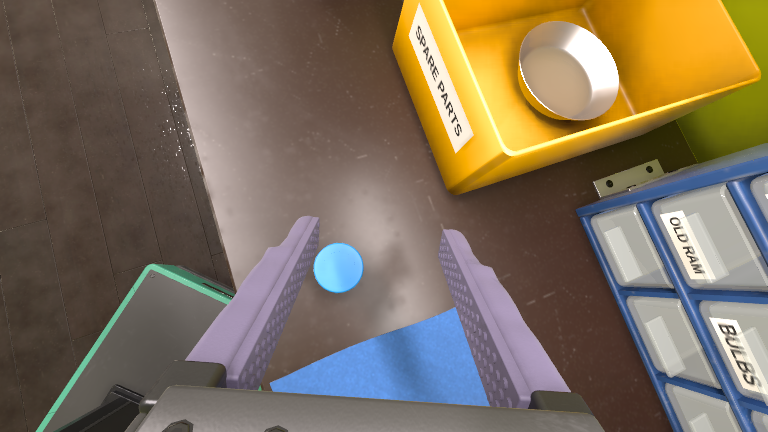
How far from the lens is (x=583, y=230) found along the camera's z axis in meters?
0.275

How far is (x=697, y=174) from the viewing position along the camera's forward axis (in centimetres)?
18.9

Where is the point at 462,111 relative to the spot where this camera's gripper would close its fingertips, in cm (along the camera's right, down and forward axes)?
(5.3, -7.9, 3.1)

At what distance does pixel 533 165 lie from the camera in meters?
0.241

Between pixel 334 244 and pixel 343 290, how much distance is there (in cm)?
3.0

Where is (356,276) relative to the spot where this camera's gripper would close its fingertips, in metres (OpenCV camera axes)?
(-0.016, 0.028, 0.034)

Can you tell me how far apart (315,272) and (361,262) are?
30mm

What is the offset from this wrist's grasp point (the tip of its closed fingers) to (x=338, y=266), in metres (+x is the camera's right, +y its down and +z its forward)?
(-0.028, 0.022, 0.033)

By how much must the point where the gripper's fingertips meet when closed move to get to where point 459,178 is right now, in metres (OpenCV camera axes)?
(0.059, -0.040, 0.063)

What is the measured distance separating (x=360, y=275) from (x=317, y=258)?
30 millimetres

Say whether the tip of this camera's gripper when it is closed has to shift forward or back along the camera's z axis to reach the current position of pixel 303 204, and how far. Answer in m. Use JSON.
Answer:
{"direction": "forward", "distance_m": 0.071}

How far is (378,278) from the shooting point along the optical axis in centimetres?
23.8

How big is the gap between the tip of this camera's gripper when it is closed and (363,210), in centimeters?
8.1

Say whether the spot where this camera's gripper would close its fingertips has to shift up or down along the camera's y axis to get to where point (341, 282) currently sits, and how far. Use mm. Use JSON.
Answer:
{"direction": "down", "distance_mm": 32}

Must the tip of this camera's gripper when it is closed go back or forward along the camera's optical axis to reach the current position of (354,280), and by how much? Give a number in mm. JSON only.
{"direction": "forward", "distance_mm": 33}

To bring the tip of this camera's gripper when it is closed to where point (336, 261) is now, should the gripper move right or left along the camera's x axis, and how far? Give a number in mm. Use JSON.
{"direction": "left", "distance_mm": 29}

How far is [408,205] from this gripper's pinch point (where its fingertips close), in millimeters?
90

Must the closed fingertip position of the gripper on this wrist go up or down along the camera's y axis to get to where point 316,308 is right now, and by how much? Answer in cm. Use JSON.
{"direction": "down", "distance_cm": 5.7}

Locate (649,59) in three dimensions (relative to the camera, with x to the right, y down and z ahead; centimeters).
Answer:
(24.2, -14.3, 28.0)

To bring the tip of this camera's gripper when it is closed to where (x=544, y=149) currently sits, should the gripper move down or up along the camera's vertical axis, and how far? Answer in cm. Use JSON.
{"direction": "up", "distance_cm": 5.2}
